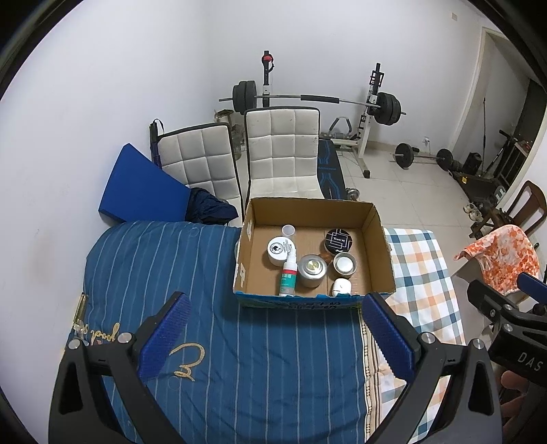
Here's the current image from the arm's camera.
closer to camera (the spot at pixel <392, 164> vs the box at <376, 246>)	The box at <376, 246>
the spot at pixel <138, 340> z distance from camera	2.5 inches
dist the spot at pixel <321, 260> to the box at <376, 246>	5.9 inches
